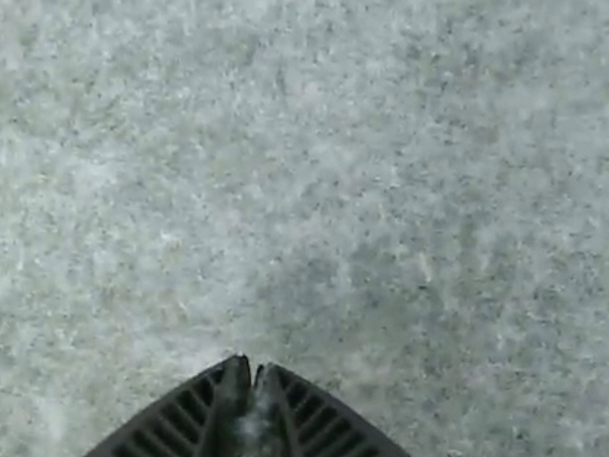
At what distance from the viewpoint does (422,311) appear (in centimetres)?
15.8

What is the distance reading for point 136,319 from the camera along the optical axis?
0.526 feet

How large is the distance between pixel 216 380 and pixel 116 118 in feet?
0.27

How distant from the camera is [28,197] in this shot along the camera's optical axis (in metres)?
0.17

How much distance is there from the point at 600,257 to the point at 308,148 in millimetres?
76

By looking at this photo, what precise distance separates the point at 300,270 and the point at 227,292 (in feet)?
0.06

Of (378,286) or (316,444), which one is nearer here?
(316,444)

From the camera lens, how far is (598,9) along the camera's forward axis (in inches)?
6.89

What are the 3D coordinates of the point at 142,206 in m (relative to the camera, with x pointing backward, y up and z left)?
(-0.167, 0.005, 0.041)

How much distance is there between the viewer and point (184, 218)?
0.545ft

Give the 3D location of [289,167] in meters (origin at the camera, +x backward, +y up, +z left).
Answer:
(-0.168, 0.015, 0.004)

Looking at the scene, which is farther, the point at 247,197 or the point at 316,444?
the point at 247,197

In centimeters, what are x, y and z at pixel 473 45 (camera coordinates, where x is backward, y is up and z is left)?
(-17.4, 4.7, -4.4)

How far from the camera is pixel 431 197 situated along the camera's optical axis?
0.540 feet

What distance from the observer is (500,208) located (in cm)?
16.3

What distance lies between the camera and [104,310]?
0.16 metres

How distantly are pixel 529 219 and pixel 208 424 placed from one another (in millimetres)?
95

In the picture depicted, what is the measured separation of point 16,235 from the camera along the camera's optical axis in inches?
6.56

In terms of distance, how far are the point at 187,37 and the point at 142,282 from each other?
2.60 inches

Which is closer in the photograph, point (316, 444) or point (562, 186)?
point (316, 444)

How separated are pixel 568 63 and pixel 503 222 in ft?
0.15
